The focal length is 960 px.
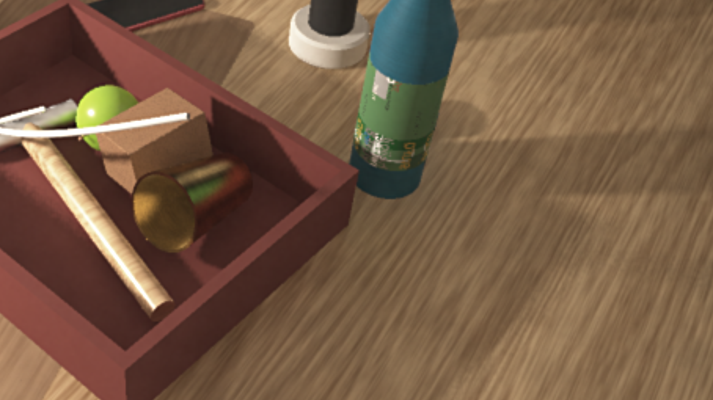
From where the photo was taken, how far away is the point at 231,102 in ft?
3.10

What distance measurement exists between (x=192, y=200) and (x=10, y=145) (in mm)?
240

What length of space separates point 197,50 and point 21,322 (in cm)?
43.2

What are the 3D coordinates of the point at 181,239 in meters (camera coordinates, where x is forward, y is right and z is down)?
(0.880, -0.161, 0.037)

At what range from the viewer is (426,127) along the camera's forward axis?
3.056 ft

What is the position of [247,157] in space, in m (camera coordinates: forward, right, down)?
(0.976, -0.111, -0.043)

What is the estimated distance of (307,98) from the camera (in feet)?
3.55

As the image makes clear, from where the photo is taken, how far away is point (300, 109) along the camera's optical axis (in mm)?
1067

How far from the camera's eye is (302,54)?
1.12 meters

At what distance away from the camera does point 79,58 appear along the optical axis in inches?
42.13

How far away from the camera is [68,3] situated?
1.02 m

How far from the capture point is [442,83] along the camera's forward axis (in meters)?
0.90

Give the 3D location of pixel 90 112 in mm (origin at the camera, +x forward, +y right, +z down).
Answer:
(927, -262, -86)

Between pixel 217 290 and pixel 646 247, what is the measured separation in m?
0.45

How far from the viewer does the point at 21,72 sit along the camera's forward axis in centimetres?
101.8
